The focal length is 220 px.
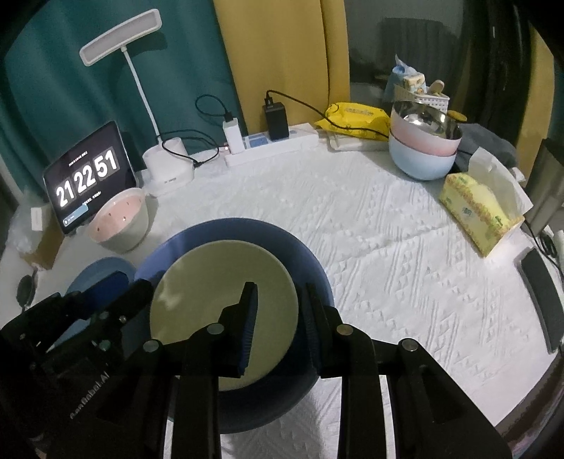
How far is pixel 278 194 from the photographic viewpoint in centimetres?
31.9

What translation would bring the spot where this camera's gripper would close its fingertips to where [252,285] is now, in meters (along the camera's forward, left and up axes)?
(-0.016, 0.015, 0.007)

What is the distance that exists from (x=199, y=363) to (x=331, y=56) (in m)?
0.456

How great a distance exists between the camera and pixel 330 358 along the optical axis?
0.066 m

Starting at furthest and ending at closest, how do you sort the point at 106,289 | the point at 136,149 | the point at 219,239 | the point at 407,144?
the point at 136,149 > the point at 407,144 > the point at 219,239 > the point at 106,289

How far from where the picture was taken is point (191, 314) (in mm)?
154

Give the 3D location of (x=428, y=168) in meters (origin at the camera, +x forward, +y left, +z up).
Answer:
(0.248, -0.214, 0.087)

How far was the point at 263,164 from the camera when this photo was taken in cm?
38.0

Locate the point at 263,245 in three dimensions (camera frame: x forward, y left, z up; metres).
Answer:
(0.173, 0.013, -0.012)

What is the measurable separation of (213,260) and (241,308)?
3.46 inches

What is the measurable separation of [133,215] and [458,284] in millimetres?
497

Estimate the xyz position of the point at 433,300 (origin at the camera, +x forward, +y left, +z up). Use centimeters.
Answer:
(17.6, -16.1, -7.4)

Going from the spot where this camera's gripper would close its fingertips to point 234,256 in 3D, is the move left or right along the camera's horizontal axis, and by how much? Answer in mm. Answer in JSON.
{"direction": "left", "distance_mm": 36}

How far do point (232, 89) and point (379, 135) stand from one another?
30.8 cm

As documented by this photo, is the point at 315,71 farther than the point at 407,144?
Yes

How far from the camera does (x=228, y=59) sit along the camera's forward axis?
12.86 inches

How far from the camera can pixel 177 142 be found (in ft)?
1.208

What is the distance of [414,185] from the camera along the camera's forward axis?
0.943 ft

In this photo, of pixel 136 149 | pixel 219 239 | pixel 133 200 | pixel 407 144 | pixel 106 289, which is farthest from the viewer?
pixel 136 149

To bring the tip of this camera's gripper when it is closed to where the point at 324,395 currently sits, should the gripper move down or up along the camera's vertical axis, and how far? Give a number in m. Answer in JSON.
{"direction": "down", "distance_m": 0.106}

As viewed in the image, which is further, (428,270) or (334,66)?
(334,66)

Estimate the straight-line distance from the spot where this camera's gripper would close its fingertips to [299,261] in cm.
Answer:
3.3

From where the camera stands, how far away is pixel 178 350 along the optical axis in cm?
6.7

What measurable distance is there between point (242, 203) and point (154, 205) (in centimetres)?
18.3

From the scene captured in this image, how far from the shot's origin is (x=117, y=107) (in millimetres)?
326

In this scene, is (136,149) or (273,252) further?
(136,149)

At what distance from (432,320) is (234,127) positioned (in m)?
0.393
